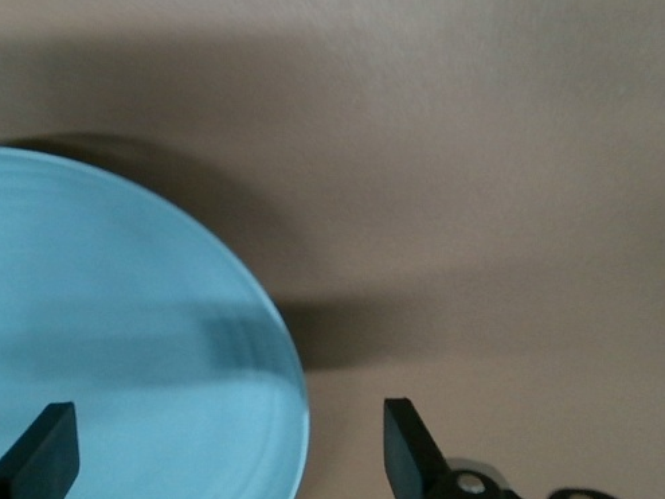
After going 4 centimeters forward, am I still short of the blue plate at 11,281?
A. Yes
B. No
B
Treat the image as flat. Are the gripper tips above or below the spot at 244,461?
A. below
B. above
B
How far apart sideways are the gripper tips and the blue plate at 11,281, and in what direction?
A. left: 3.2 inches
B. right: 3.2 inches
A
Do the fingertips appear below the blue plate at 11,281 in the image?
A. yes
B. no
A
